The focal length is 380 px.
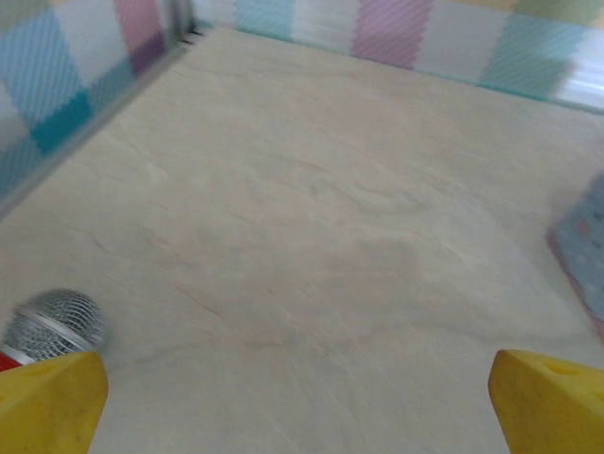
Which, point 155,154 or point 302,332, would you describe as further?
point 155,154

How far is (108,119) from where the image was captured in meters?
0.39

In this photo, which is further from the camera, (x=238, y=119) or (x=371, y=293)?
(x=238, y=119)

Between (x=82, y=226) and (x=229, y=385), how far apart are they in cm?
17.4

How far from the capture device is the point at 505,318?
0.908 ft

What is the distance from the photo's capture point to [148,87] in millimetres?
422

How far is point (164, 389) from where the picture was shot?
8.87 inches

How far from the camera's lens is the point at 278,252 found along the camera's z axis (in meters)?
0.30

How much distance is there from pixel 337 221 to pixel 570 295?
0.19m

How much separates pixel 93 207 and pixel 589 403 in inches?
13.01

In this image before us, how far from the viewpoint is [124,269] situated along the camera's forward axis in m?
0.27

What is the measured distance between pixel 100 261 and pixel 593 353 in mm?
357

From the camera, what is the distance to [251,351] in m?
0.24

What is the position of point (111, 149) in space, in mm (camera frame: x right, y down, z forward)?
(-179, -73, 353)

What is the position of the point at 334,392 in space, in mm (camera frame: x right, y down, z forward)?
(20, 102, 234)

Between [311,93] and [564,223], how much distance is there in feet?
0.93

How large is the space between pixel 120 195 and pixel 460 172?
31.5 centimetres

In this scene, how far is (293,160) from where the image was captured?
1.197 ft

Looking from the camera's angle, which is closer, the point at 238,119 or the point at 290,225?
the point at 290,225

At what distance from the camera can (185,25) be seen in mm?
553

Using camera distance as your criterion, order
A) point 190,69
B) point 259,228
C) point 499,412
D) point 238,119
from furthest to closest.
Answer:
1. point 190,69
2. point 238,119
3. point 259,228
4. point 499,412

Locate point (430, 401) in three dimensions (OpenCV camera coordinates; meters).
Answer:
(0.080, 0.108, 0.235)

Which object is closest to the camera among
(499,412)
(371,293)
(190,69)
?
(499,412)
